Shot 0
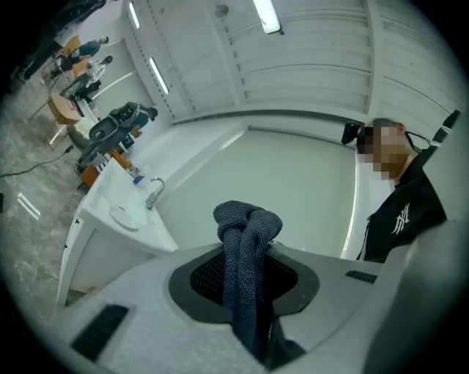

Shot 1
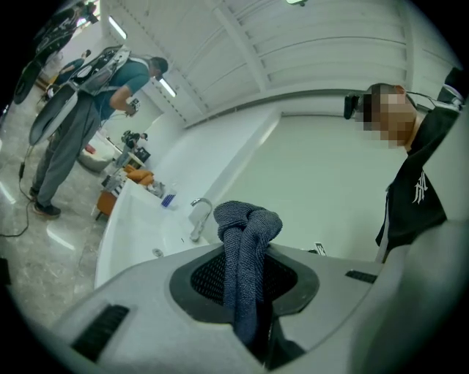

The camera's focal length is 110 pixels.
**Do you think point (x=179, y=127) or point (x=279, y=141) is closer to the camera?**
point (x=279, y=141)

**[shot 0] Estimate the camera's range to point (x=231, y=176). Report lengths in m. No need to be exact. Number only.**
1.2

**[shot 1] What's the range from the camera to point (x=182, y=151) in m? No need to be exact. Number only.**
2.4

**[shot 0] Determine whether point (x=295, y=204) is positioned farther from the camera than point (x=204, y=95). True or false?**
false

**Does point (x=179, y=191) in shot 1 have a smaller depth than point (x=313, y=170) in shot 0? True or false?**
false

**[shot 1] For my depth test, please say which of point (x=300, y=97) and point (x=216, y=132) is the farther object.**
point (x=216, y=132)

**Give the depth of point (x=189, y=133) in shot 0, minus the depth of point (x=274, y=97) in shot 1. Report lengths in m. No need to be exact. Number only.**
0.7

